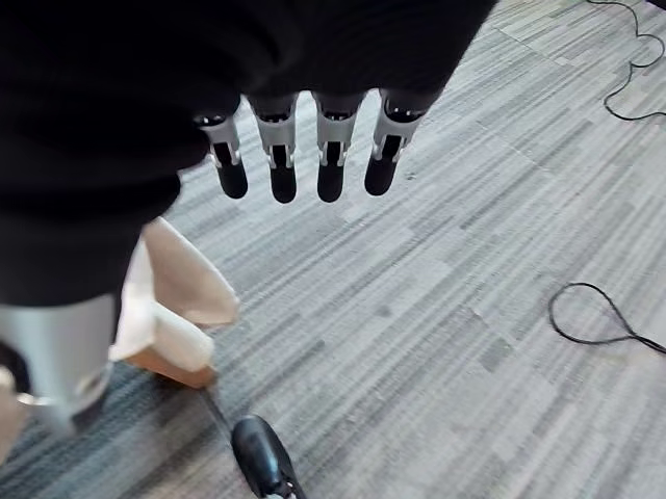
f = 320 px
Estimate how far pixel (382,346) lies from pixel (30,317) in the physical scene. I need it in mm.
599 mm

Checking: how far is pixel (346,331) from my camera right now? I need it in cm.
68.5 cm

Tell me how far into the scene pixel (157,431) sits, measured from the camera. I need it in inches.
22.7 in

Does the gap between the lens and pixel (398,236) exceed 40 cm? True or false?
True

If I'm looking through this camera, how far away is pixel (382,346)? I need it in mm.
674 mm

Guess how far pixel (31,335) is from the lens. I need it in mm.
158 mm

